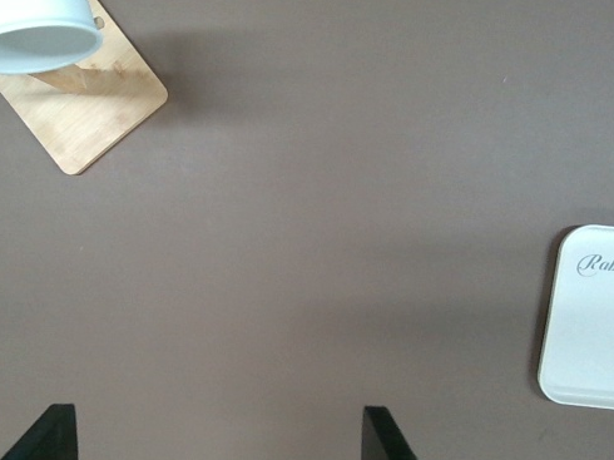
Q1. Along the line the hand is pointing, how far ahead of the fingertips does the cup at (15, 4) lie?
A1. Around 14.2 centimeters forward.

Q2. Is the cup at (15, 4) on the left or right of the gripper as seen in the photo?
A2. Hmm, left.

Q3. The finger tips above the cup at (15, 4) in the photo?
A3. No.

